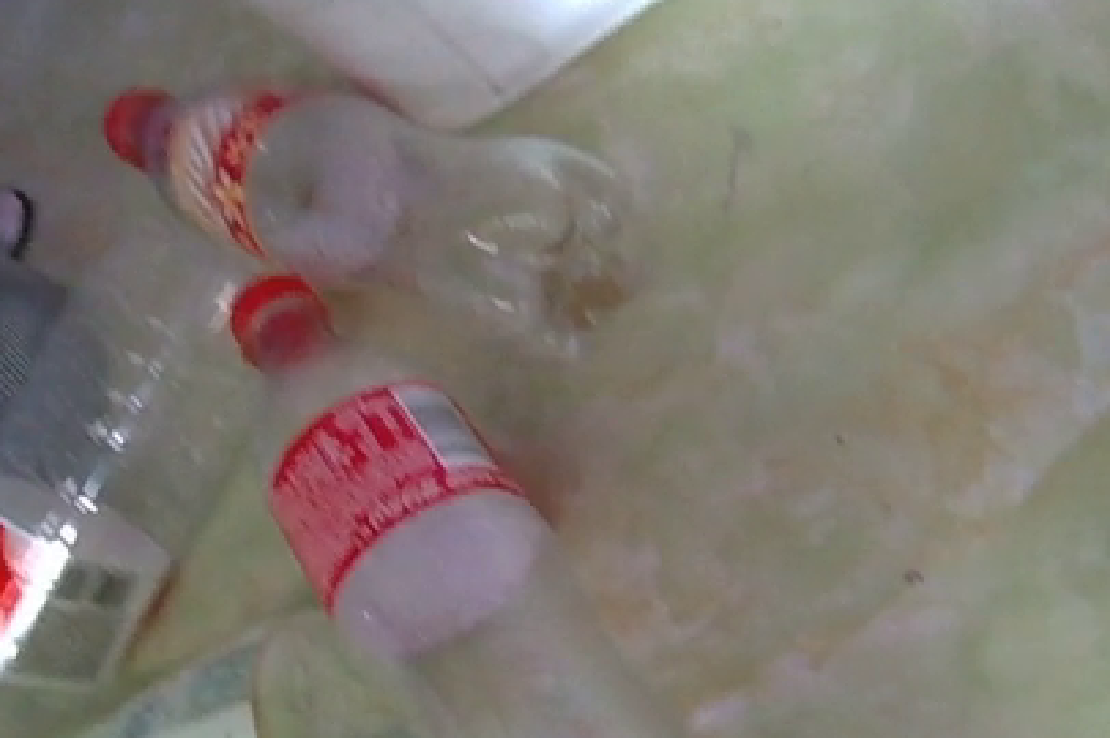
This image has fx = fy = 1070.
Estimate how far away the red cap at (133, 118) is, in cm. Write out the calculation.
Real size ≈ 2.8 cm
Edge pixels: (121, 157), (143, 89)
Size in the image = √((143 − 121)² + (157 − 89)²) = 71 px
Distance = focal length × real size / size in the image = 1070 × 2.8 / 71 = 42.2 cm
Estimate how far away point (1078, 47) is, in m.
0.276
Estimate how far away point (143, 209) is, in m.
0.463
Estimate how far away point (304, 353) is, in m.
0.328
